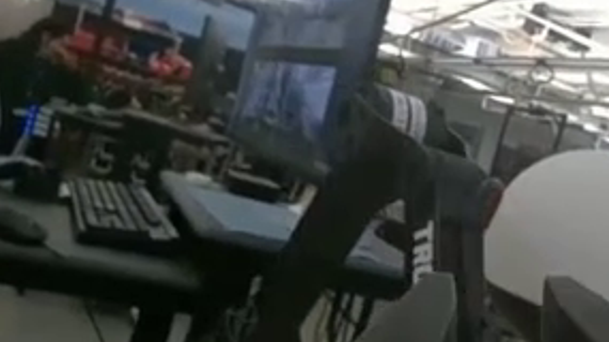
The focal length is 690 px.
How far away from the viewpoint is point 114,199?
1.38 meters

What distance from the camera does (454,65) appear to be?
456.0cm

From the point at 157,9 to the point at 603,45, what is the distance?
9.774ft

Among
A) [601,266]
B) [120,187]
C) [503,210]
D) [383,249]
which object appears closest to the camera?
[601,266]

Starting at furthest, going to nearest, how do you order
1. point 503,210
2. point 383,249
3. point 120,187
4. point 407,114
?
point 120,187
point 383,249
point 503,210
point 407,114

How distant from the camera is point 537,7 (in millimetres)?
4463

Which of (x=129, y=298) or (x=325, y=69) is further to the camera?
(x=325, y=69)

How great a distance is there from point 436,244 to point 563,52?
4487mm

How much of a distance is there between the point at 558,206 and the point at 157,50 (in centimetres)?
412.2

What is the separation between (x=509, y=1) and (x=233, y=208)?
370.5 cm

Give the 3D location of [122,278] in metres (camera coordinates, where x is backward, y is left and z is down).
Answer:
(-1.068, 0.256, 0.157)

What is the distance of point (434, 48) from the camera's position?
456.0 cm

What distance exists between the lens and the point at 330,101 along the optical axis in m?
1.13

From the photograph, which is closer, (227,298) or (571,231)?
(571,231)

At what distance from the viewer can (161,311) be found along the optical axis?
1099mm

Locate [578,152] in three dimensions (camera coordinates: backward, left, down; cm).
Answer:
(-60.1, -24.9, -1.7)

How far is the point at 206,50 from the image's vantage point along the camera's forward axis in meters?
4.43

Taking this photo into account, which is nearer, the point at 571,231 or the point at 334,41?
the point at 571,231

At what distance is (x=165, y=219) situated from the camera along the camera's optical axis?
1.30 m

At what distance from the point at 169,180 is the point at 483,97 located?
11.240ft

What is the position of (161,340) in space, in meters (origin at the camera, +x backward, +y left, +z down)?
(-1.119, 0.213, 0.261)

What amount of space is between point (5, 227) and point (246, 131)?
1.880ft

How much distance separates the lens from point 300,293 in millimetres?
583
